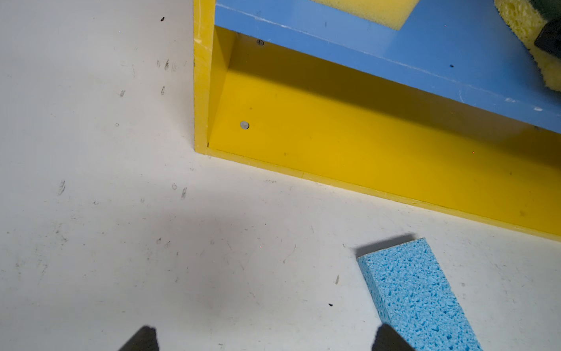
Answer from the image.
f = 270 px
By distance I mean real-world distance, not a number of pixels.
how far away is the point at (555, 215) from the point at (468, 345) 22.7 cm
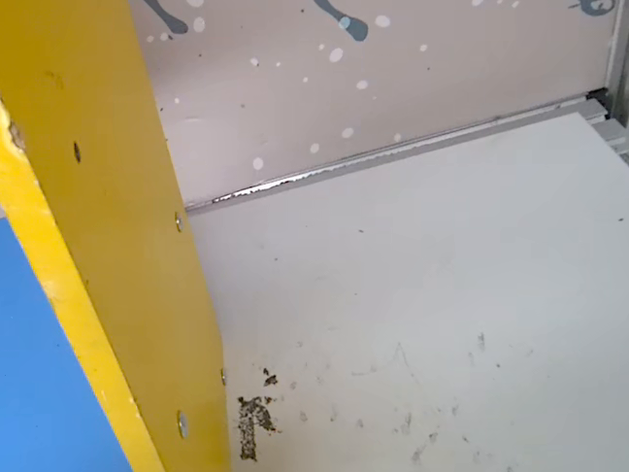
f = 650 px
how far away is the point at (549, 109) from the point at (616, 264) 19.2 cm
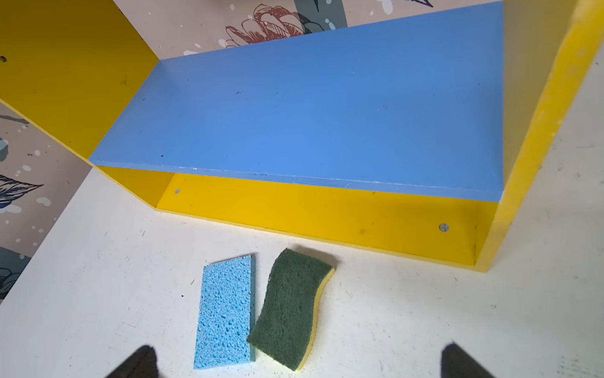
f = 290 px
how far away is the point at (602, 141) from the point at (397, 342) 30.6 cm
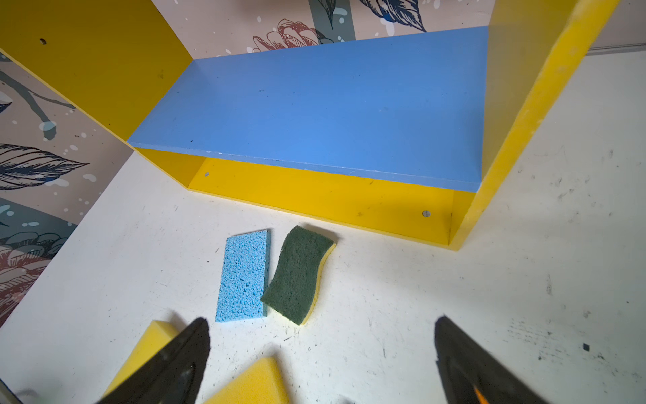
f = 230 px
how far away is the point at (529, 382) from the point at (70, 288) 73.7 cm
